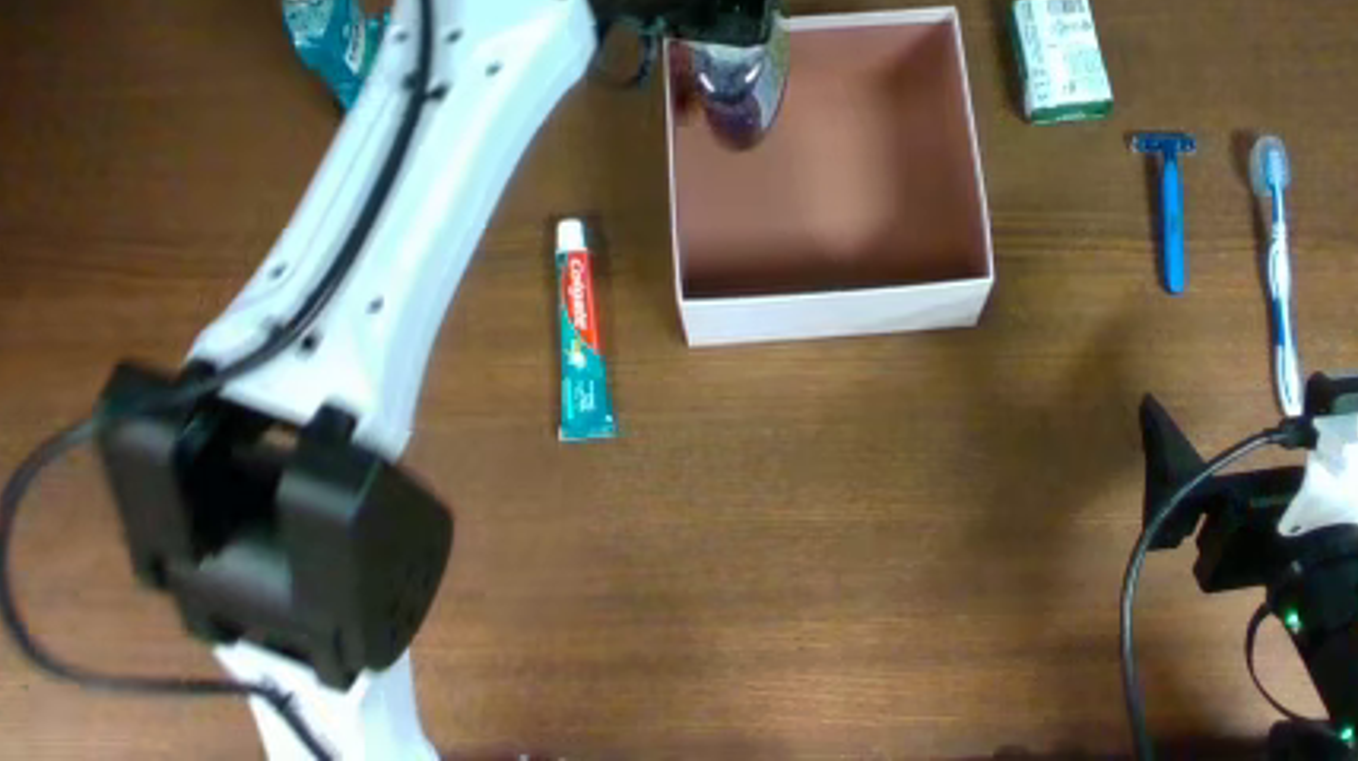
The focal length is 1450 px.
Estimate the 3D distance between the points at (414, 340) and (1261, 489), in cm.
43.5
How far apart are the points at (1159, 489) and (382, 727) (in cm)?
40.6
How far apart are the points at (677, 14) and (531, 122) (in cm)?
16.8
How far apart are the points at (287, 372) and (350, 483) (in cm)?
4.3
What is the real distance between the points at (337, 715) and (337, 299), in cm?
18.2
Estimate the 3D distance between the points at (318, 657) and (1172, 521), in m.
0.424
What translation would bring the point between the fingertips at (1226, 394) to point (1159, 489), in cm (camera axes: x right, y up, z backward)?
-4.5, -4.6, 3.3
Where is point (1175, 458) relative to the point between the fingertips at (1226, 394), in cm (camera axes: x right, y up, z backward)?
-4.7, -2.2, 7.2
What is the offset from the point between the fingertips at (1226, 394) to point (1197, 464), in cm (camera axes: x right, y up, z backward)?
-3.8, -2.4, 7.7
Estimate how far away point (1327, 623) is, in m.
0.676
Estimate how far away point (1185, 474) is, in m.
0.715
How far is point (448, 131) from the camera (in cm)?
48.3
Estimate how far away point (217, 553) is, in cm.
48.5
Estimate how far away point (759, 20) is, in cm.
68.5
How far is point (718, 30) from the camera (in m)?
0.690
